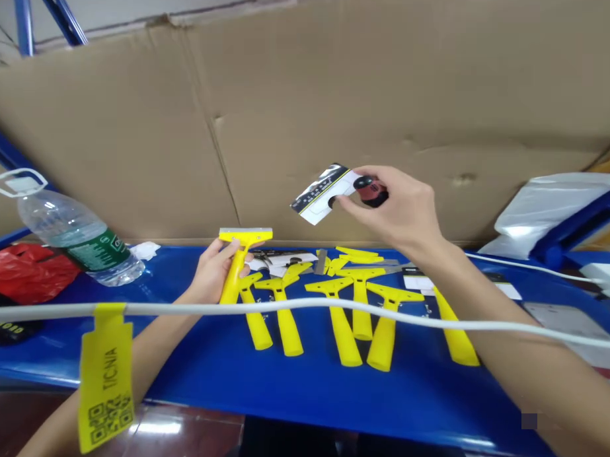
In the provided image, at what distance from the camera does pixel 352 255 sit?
1.791 ft

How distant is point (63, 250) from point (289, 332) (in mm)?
463

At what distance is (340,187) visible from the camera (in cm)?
31.2

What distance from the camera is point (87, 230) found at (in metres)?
0.33

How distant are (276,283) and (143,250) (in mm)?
406

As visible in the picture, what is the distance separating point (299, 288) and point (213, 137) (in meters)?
0.42

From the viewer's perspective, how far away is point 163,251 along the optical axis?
1.868ft

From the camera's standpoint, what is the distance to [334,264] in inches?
20.03

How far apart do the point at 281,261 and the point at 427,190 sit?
12.62 inches

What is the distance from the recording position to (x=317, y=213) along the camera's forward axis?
32.5 centimetres

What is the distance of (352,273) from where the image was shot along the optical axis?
18.71 inches

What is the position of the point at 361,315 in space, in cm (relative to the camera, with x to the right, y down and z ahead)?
(9.4, 19.8, 38.1)

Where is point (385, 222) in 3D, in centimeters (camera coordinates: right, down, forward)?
(9.3, -1.0, 26.9)

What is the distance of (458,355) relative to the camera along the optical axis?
0.33 meters

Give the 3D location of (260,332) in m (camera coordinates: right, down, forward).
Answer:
(-0.075, 0.226, 0.335)

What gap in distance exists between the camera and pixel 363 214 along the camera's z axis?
0.28 meters
